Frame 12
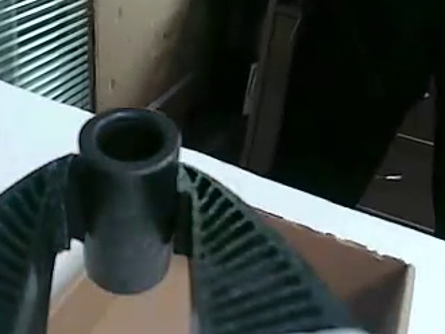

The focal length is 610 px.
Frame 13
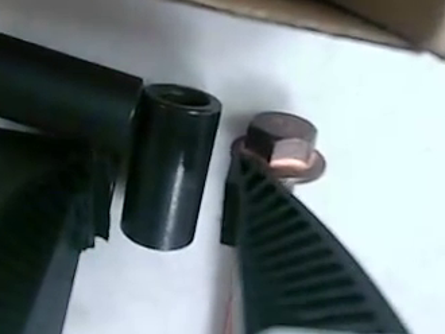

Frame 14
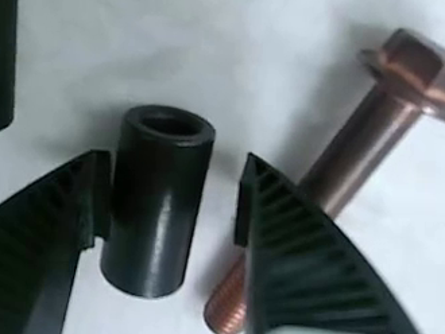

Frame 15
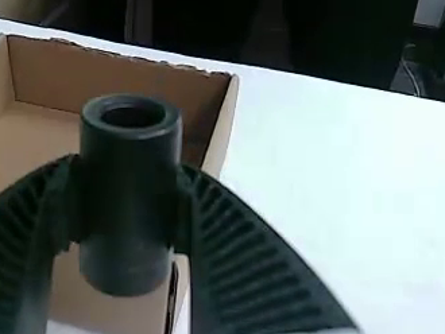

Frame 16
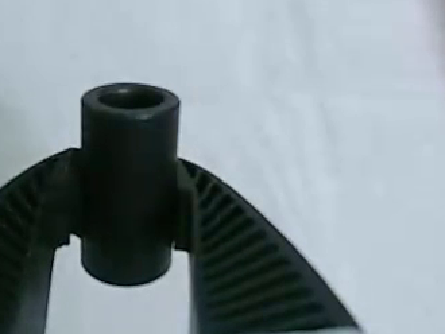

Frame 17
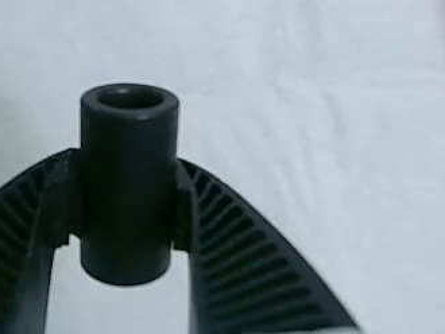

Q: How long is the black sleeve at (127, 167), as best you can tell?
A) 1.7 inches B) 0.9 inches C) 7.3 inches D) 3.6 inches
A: A) 1.7 inches
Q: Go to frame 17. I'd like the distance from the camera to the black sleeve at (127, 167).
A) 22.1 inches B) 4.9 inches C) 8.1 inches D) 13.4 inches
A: B) 4.9 inches
